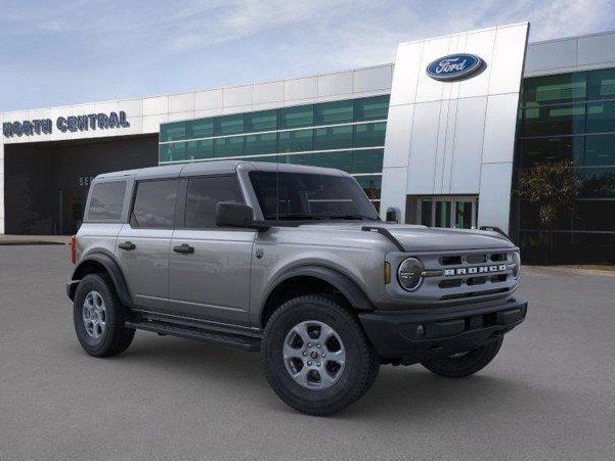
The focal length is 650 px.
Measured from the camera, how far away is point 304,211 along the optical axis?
5788 mm

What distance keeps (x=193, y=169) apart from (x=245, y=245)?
1.15 metres

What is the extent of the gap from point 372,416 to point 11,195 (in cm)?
4936

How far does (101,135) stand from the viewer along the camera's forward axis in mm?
42830

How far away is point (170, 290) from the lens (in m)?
5.95

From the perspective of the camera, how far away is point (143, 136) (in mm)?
42543

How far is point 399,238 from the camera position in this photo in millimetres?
4655

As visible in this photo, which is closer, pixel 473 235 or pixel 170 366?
pixel 473 235

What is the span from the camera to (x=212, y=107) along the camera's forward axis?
118 ft

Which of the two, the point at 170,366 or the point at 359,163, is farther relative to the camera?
the point at 359,163

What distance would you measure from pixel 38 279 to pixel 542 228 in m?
18.5

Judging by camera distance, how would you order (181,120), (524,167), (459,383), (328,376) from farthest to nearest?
1. (181,120)
2. (524,167)
3. (459,383)
4. (328,376)

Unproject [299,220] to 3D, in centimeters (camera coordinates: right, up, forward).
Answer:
(-7, 9, 559)

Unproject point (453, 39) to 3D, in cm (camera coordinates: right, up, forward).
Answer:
(555, 725, 2458)

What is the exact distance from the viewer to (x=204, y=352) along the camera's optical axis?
6.99 meters

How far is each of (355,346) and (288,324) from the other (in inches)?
23.5

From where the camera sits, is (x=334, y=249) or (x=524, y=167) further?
(x=524, y=167)

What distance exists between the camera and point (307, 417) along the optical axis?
4.75 meters

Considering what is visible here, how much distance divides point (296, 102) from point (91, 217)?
25.9 meters

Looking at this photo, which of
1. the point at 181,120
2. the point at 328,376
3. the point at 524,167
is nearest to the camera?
the point at 328,376

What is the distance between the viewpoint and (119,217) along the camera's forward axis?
6.70 metres

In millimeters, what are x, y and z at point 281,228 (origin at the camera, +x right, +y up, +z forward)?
(-205, 16, 5190)

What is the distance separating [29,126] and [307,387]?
46.8m
